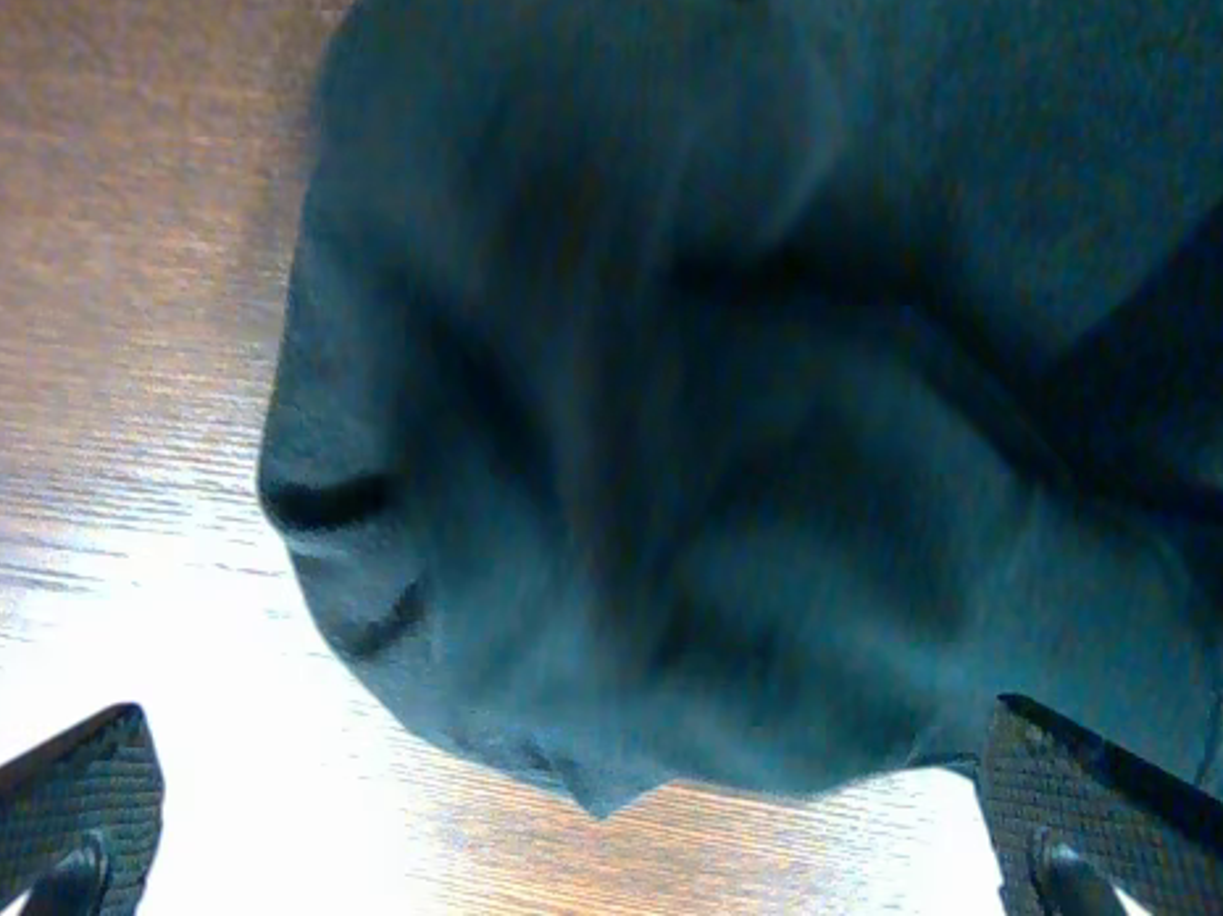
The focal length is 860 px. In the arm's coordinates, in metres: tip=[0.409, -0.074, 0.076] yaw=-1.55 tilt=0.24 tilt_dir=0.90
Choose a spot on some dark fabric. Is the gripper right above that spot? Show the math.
Dark fabric: pixel (845, 401)
Where the gripper would land: (647, 502)
Gap right in the image ≈ 0.035 m
Gap up in the image ≈ 0.022 m
Image right, in the arm's axes = (cos(yaw), sin(yaw)) = (cos(-1.55), sin(-1.55)) = (0.021, -1.000)
Image up, in the arm's axes = (-sin(yaw), cos(yaw)) = (1.000, 0.021)
Move = gap right × image right + gap up × image up = 0.035 × (0.021, -1.000) + 0.022 × (1.000, 0.021) = (0.023, -0.035) m
New position = tip + move = (0.409, -0.074) + (0.023, -0.035) = (0.432, -0.109) m
Length of the move = √(0.023² + (-0.035)²) = 0.042 m
Lined up (within 0.02 m)? 0.042 ≥ 0.02, so no
